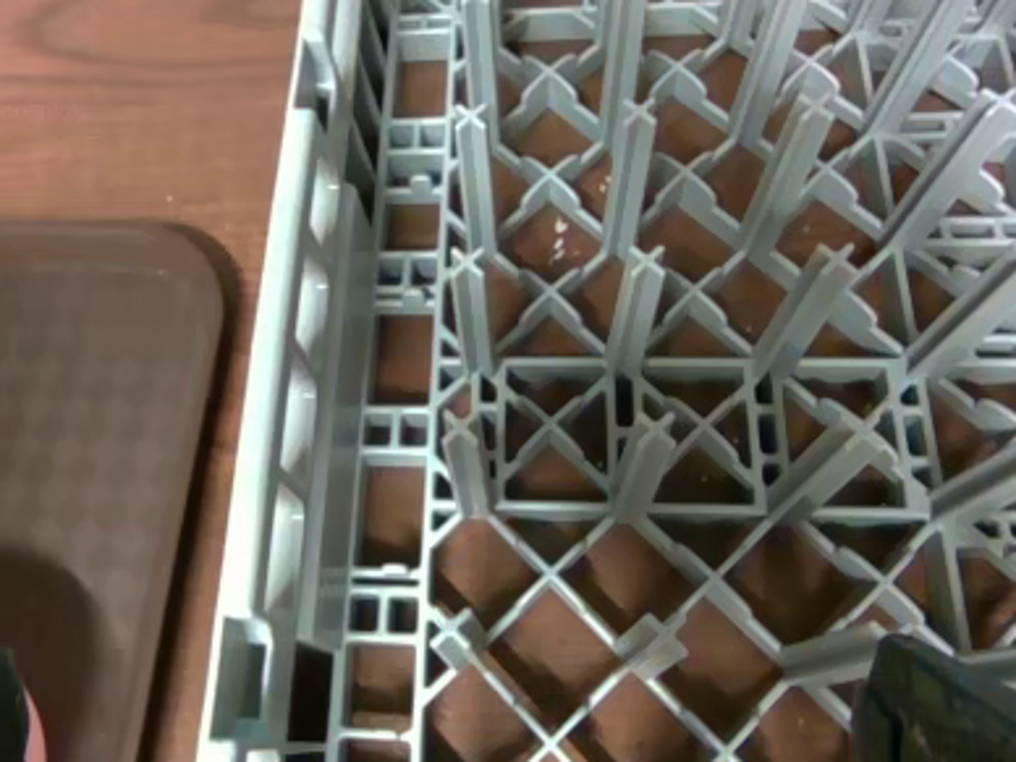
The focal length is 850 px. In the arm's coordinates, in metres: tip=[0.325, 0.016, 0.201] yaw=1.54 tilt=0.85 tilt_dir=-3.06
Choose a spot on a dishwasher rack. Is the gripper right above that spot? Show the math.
Dishwasher rack: at (648, 462)
Spot straight below the gripper: (504, 755)
Gap right in the picture: about 0.047 m
Gap up in the picture: about 0.077 m
Picture right, in the arm's axes = (cos(yaw), sin(yaw)) = (cos(1.54), sin(1.54)) = (0.031, 1.000)
Picture up, in the arm's axes = (-sin(yaw), cos(yaw)) = (-1.000, 0.031)
Move = gap right * picture right + gap up * picture up = 0.047 * (0.031, 1.000) + 0.077 * (-1.000, 0.031) = (-0.076, 0.049) m
Goal = tip + move = (0.325, 0.016) + (-0.076, 0.049) = (0.249, 0.065) m
Distance to move = sqrt((-0.076)^2 + 0.049^2) = 0.090 m
Lined up (within 0.02 m)? 0.090 >= 0.02, so no
